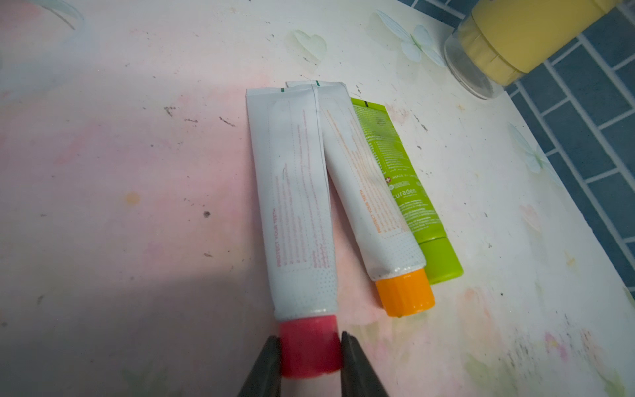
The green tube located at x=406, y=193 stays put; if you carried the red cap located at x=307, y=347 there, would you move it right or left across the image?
right
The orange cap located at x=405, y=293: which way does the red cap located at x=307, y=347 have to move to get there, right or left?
right
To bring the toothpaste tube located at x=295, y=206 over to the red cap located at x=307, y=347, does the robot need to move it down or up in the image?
down
